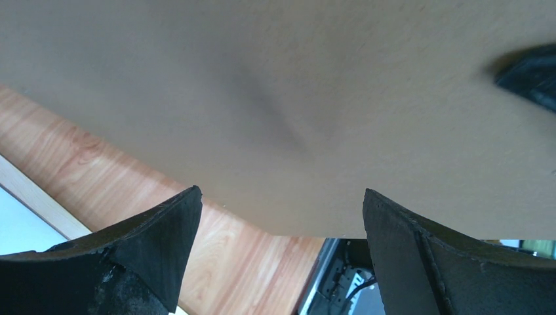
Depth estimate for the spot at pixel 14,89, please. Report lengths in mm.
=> 240 mm.
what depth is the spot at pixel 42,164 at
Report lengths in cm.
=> 26 cm.
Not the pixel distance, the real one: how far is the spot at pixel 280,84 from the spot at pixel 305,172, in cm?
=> 9 cm.
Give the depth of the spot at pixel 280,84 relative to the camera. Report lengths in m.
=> 0.14 m.
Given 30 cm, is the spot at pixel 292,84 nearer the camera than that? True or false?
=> True.
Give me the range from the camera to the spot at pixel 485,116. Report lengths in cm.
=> 12 cm.
